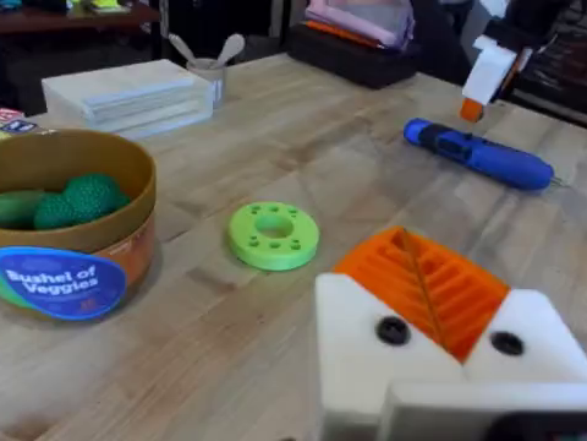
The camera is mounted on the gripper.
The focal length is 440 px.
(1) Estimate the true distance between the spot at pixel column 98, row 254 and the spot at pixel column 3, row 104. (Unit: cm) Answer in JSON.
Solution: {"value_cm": 139.8}
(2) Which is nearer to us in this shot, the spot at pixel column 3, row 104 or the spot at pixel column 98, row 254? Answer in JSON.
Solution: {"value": "spot at pixel column 98, row 254"}
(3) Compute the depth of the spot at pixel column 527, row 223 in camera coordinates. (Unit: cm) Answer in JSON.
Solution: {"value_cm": 53.8}
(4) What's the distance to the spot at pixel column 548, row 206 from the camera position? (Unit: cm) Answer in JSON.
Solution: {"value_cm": 58.1}
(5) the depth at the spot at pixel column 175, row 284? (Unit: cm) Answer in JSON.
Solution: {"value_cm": 38.4}
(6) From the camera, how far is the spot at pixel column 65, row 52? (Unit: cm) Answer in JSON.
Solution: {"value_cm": 302.1}
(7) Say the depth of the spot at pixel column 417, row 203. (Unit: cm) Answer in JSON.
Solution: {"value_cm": 54.1}
